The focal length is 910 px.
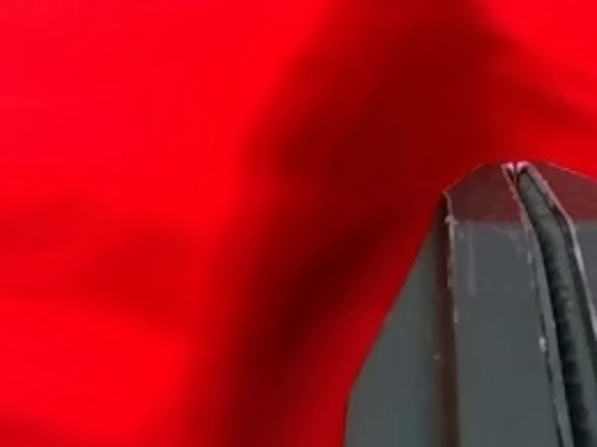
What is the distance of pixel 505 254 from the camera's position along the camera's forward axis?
6.9 cm

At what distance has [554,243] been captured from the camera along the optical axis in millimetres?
71

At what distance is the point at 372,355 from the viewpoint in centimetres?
6.7

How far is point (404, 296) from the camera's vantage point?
7.1cm
